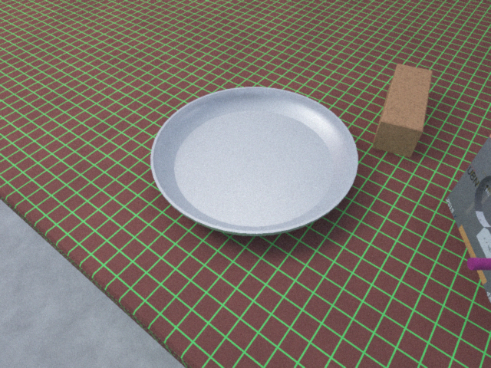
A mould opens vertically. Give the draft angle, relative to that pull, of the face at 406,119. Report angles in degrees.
90°
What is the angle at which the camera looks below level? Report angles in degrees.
50°
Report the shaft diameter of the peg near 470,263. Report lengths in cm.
0.6 cm
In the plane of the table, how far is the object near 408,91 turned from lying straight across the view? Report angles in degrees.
67°
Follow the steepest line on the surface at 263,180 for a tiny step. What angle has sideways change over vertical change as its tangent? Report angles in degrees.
90°
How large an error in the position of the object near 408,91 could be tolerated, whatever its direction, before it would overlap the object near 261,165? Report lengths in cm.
2.2 cm
